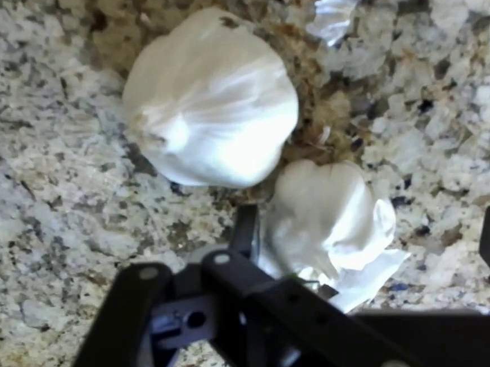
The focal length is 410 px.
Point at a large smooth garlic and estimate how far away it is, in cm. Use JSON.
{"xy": [211, 97], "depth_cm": 12.6}
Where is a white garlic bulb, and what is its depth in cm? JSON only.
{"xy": [329, 224], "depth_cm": 14.5}
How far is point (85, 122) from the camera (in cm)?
16.7
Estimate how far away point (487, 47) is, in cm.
15.7
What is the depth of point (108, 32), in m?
0.15
